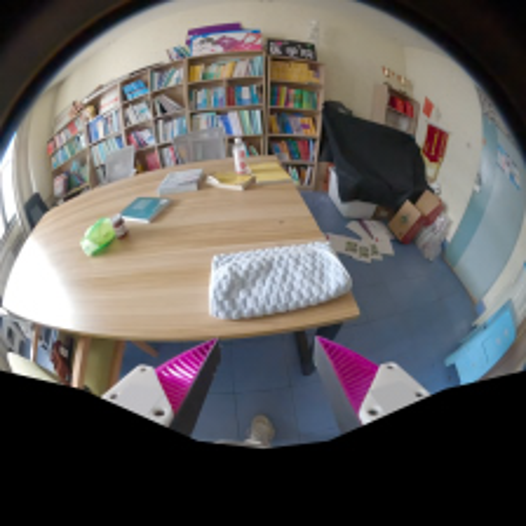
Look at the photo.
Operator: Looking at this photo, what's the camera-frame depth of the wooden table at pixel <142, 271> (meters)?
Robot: The camera is 0.566 meters from the wooden table at pixel <142, 271>.
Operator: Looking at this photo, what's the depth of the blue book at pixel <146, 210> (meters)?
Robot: The camera is 0.787 meters from the blue book at pixel <146, 210>.
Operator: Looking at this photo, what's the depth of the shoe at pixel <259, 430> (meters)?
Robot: The camera is 0.666 meters from the shoe at pixel <259, 430>.
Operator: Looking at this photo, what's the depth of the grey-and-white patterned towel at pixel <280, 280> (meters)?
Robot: The camera is 0.499 meters from the grey-and-white patterned towel at pixel <280, 280>.
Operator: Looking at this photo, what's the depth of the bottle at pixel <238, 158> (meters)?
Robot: The camera is 0.939 meters from the bottle at pixel <238, 158>.
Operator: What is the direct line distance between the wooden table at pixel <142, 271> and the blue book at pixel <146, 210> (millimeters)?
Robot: Somewhere around 367 millimeters.
